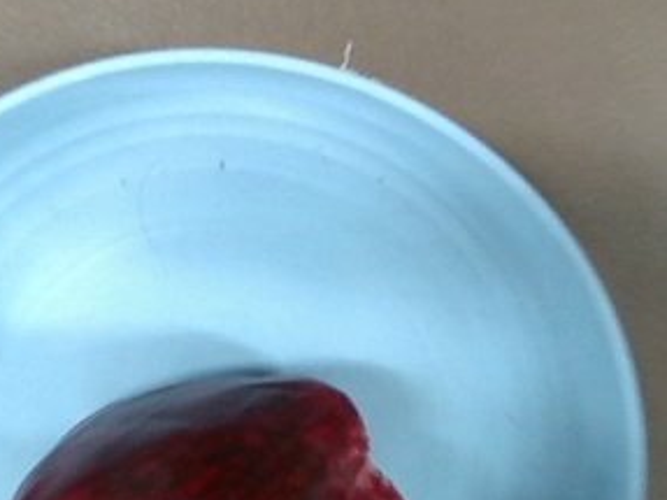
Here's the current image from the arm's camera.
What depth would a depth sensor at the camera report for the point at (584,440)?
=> Roughly 0.218 m
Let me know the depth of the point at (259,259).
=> Roughly 0.216 m
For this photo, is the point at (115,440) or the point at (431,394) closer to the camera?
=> The point at (115,440)
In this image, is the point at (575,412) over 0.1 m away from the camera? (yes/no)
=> Yes
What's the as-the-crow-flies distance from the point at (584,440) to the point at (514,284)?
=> Roughly 0.041 m
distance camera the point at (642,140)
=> Roughly 0.226 m
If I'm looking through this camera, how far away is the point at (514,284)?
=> Roughly 0.213 m
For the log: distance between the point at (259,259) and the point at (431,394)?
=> Roughly 0.054 m
